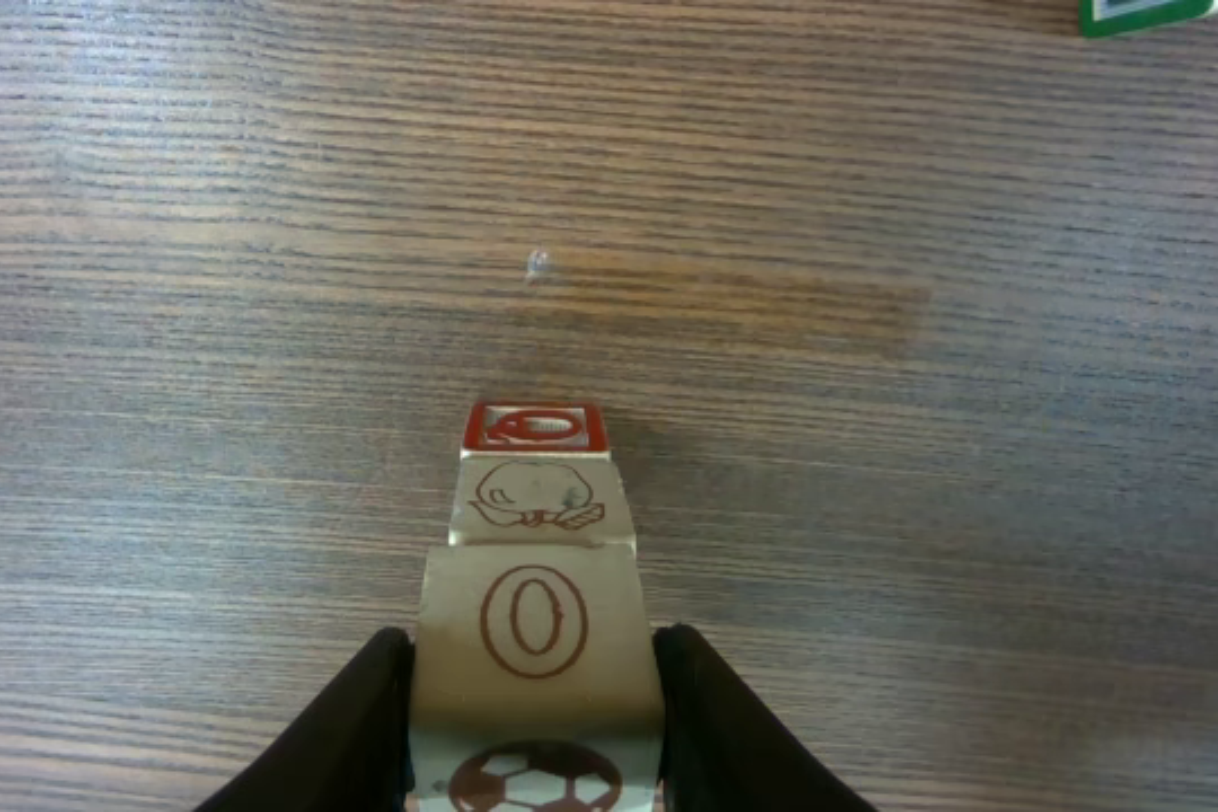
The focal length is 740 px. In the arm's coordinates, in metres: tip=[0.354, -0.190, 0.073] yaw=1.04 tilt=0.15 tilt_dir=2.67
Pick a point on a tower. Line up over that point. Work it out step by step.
Tower: pixel (535, 501)
Where the gripper would land: (533, 666)
Gap right in the picture ≈ 0.000 m
Gap up in the picture ≈ 0.010 m
Picture right, in the arm's axes = (cos(yaw), sin(yaw)) = (cos(1.04), sin(1.04)) = (0.506, 0.862)
Picture up, in the arm's axes = (-sin(yaw), cos(yaw)) = (-0.862, 0.506)
Move = gap right × picture right + gap up × picture up = 0.000 × (0.506, 0.862) + 0.010 × (-0.862, 0.506) = (-0.009, 0.005) m
New position = tip + move = (0.354, -0.190) + (-0.009, 0.005) = (0.345, -0.185) m
Distance to move = √((-0.009)² + 0.005²) = 0.010 m
Lined up before moving (within 0.02 m)? 0.010 < 0.02, so yes
